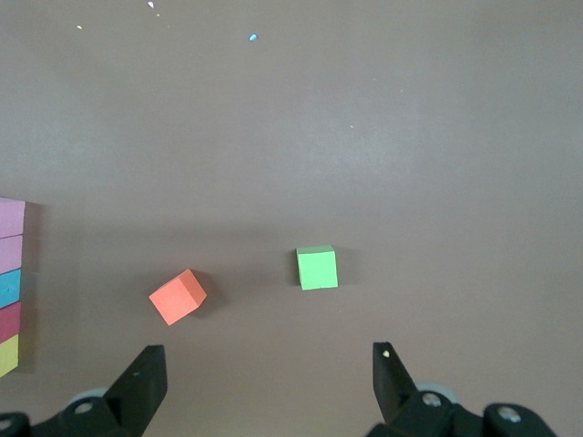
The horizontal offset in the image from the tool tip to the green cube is 5 cm right.
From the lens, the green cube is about 56 cm away.
